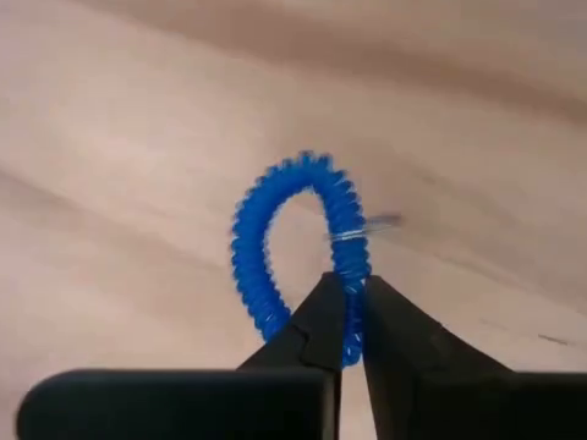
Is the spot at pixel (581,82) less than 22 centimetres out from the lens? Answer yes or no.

Yes

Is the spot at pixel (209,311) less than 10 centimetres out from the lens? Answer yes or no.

No

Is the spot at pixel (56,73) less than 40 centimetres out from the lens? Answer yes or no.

Yes

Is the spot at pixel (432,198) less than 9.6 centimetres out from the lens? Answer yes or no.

No

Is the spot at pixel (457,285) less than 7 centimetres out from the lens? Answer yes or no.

No

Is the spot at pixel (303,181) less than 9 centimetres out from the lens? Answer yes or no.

No

